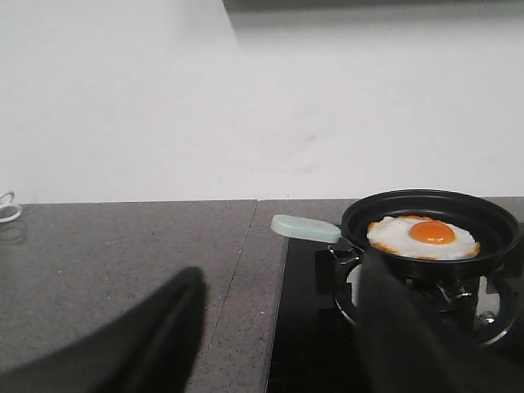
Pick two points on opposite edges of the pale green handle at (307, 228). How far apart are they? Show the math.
Physical size ≈ 6.5 cm
Endpoints: (270, 224), (341, 233)
Size in pixels = √((341 − 270)² + (233 − 224)²) = 72 px
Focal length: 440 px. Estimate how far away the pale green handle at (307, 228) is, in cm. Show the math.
Distance from the camera = focal length × physical size ÷ size in pixels = 440 × 6.5 ÷ 72 = 39.7 cm
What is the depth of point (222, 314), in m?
0.47
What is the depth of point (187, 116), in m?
0.69
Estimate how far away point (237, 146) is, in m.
0.71
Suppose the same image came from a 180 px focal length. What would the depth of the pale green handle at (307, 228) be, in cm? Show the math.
Distance from the camera = focal length × physical size ÷ size in pixels = 180 × 6.5 ÷ 72 = 16.2 cm
